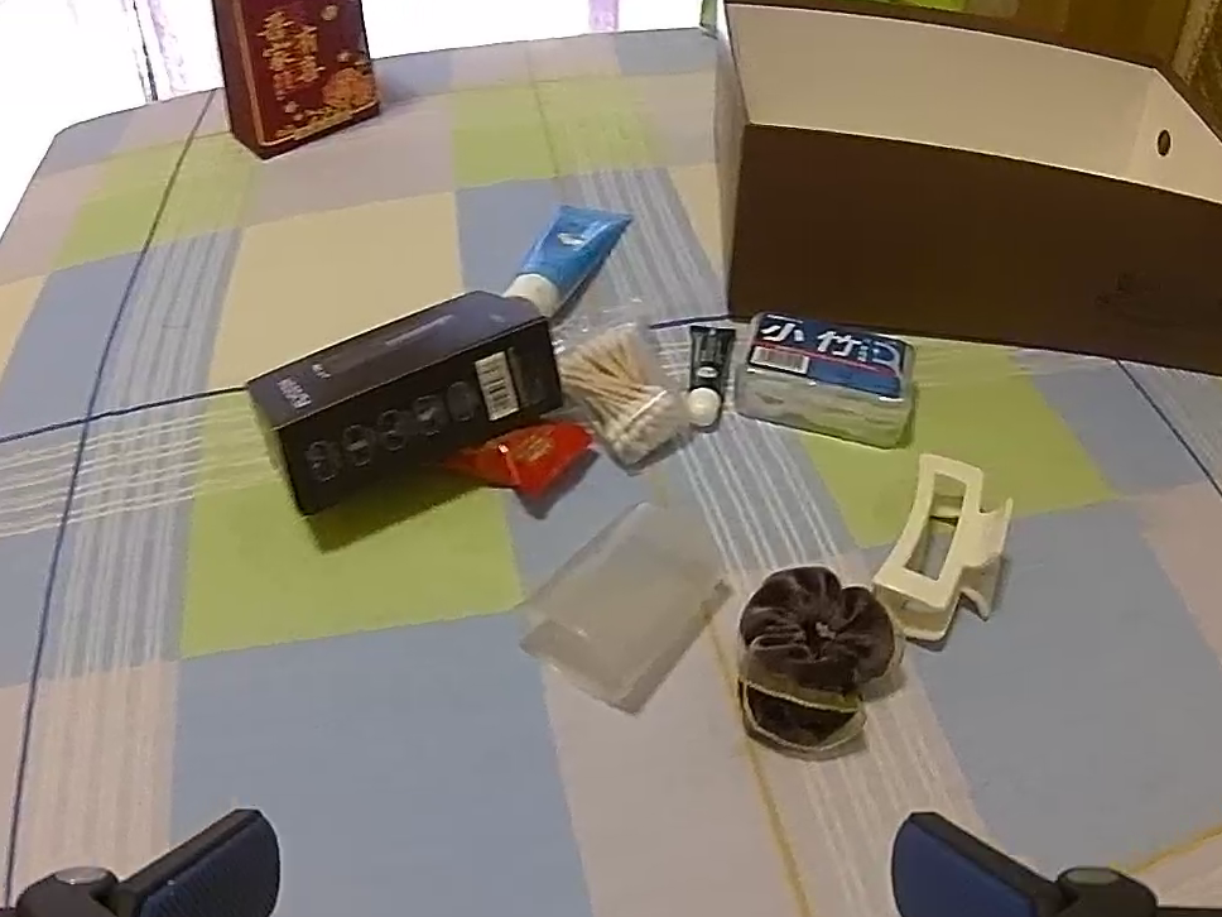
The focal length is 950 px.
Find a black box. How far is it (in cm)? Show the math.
Position in the image: (412, 398)
Edge pixels: (275, 451), (550, 334)
Span in pixels = sqrt((550 - 275)^2 + (451 - 334)^2) = 299 px
Real span: about 12.7 cm
Distance from the camera = focal length * real span / span in pixels = 950 * 12.7 / 299 = 40.4 cm
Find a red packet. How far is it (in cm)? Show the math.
Position in the image: (532, 452)
Edge pixels: (479, 482), (592, 439)
Span in pixels = sqrt((592 - 479)^2 + (482 - 439)^2) = 121 px
Real span: about 5.5 cm
Distance from the camera = focal length * real span / span in pixels = 950 * 5.5 / 121 = 43.2 cm
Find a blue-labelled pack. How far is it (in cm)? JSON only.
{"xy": [828, 374], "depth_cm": 42.9}
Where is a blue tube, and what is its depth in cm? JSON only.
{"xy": [562, 254], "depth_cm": 51.1}
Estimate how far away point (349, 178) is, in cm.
60.0
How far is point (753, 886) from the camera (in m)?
0.313
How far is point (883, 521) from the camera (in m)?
0.412
